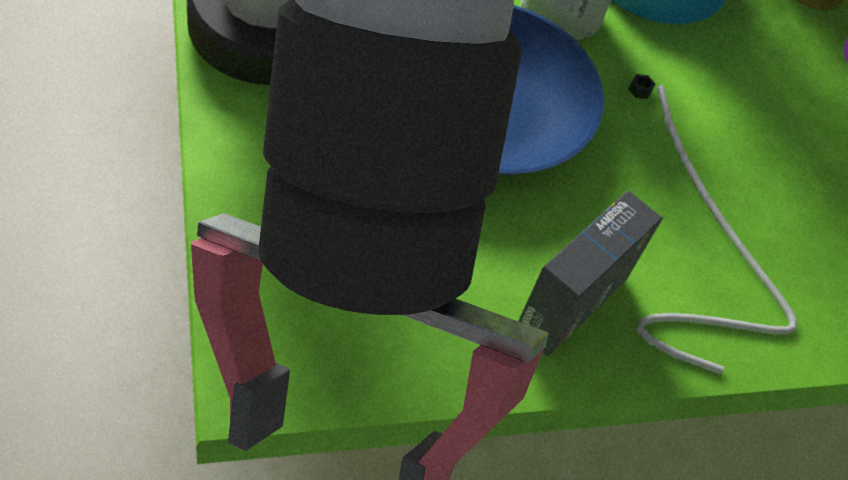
(1) Please determine whether the box at <589, 269> is closer to the camera than the surface at <221, 34>. Reply YES or NO.
Solution: YES
(2) I want to know how far the box at <589, 269> is from the nut at <644, 83>.
Solution: 9.3 in
(3) What's the 3D distance the surface at <517, 20> to the surface at <515, 26>?
Solution: 0.2 in
(4) Let me know the depth of the nut at <644, 83>.
Solution: 31.3 in
(5) Which has the lower depth value, the surface at <178, 173> or the surface at <517, 20>?
Solution: the surface at <517, 20>
(6) How far away does the surface at <147, 33> sit from the point where this was shot?
Solution: 62.6 in
(7) How far does the surface at <221, 34> sit from the surface at <178, 173>?
Solution: 30.4 in
(8) Estimate the distance that separates the surface at <147, 33> and the surface at <329, 423>.
Solution: 44.0 in
